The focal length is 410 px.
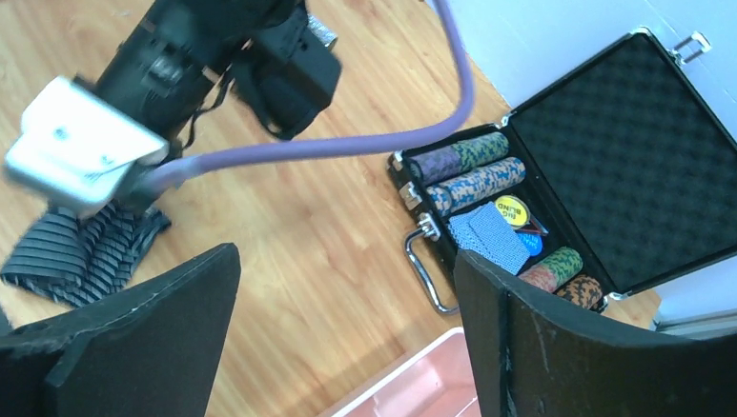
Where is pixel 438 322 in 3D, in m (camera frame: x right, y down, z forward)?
(0.078, 0.128, 0.462)

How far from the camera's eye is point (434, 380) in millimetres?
427

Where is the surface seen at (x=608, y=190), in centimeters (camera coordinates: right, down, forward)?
(32.6, -2.4, 55.6)

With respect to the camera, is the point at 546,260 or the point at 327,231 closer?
the point at 327,231

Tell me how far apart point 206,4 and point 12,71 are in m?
0.288

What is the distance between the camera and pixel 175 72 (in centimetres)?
25.0

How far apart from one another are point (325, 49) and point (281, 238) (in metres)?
0.204

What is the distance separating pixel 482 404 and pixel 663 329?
0.706 metres

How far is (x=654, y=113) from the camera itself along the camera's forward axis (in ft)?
1.709

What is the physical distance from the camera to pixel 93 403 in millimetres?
68

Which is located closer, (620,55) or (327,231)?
(327,231)

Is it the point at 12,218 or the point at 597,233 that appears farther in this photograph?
the point at 597,233

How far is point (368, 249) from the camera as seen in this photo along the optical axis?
460mm

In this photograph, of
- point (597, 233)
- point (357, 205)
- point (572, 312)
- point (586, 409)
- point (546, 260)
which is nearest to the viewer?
point (586, 409)

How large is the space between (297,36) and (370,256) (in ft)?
0.845

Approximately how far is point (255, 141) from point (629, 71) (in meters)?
0.480

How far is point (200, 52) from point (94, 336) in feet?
0.737

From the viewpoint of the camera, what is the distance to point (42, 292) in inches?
12.07

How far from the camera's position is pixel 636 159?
53.7 centimetres

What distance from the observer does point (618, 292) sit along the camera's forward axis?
0.559 m

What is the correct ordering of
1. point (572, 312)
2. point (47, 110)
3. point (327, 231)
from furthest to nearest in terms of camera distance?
point (327, 231) → point (47, 110) → point (572, 312)

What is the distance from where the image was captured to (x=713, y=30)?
0.483 m

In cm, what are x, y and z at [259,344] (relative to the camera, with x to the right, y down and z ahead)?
(-9.9, 12.3, 36.9)
